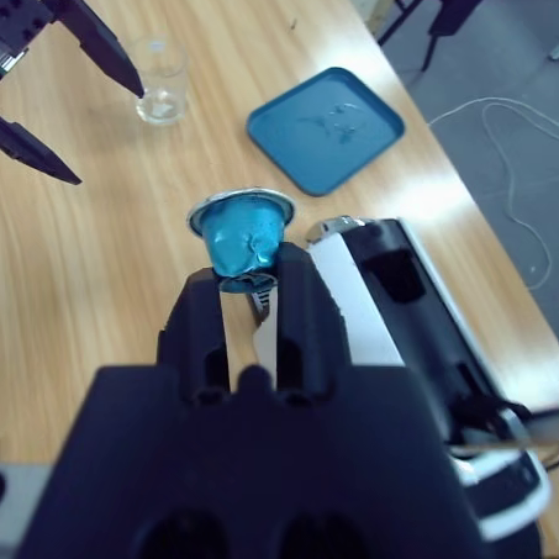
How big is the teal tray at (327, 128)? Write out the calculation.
Real size ≈ 17.2 cm
Opposite edges: (294, 88), (359, 171)
Size in pixels = √((359 − 294)² + (171 − 88)²) = 105 px
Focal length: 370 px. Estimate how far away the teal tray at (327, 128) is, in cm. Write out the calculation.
Distance from the camera = focal length × real size ÷ size in pixels = 370 × 17.2 ÷ 105 = 60.6 cm
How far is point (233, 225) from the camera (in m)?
0.116
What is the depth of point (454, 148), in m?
1.747
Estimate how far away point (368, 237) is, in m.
0.244
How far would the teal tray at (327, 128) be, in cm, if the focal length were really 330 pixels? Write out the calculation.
Distance from the camera = focal length × real size ÷ size in pixels = 330 × 17.2 ÷ 105 = 54.1 cm
